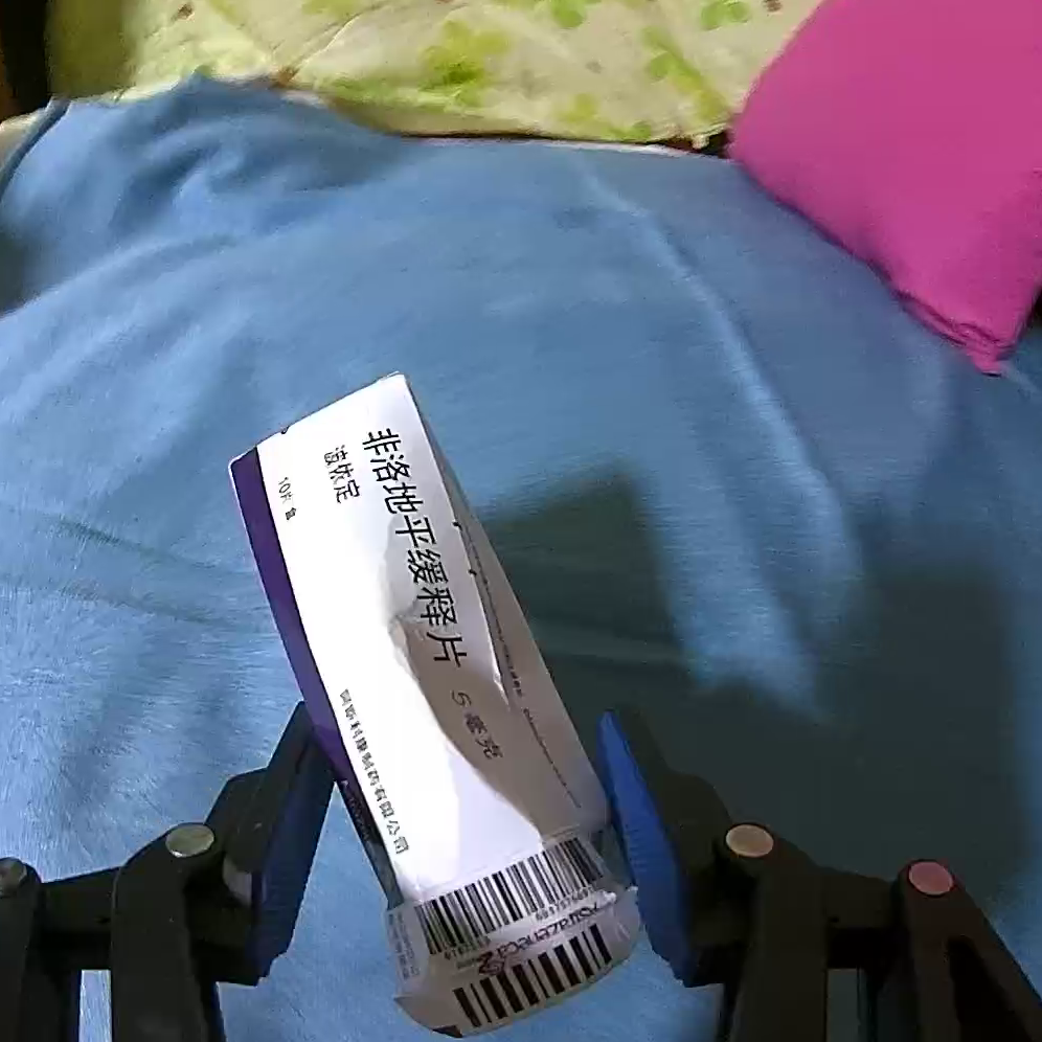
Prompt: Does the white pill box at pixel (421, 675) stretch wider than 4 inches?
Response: no

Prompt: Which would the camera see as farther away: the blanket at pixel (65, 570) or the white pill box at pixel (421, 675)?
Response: the blanket

